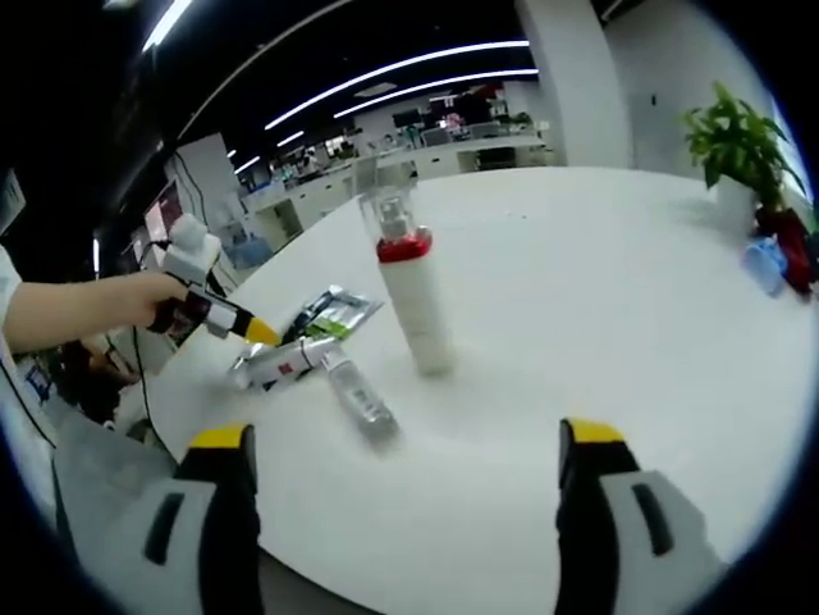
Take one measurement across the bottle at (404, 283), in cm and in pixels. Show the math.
True span ~ 3.6 cm
Opposite edges: (387, 287), (436, 276)
Span in the image = sqrt((436 - 387)**2 + (287 - 276)**2) = 50 px
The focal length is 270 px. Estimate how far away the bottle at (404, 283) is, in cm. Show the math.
Distance = focal length * true span / span in the image = 270 * 3.6 / 50 = 19.4 cm
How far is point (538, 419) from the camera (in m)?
0.18
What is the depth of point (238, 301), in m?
0.55
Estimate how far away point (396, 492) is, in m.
0.16
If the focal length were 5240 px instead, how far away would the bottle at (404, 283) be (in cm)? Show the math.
Distance = focal length * true span / span in the image = 5240 * 3.6 / 50 = 377.3 cm
